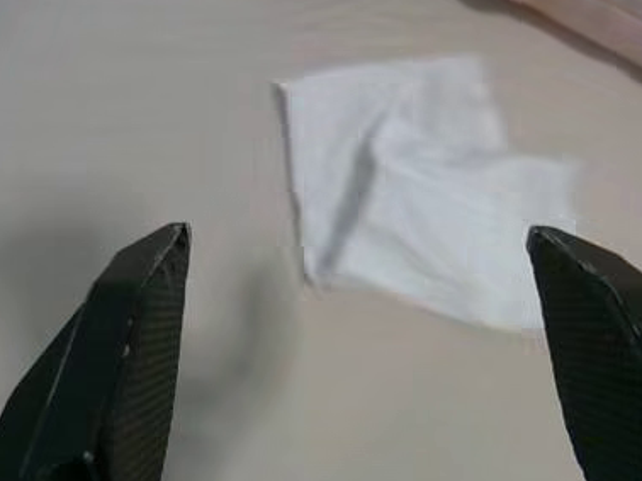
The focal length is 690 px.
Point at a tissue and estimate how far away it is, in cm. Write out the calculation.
Position in the image: (415, 191)
Edge pixels: (292, 194), (571, 194)
Size in the image = 571 − 292 = 279 px
Real size ≈ 12.0 cm
Depth = focal length × real size / size in the image = 690 × 12.0 / 279 = 29.7 cm
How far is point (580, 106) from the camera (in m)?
0.312
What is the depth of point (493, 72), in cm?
32.1
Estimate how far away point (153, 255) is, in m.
0.098
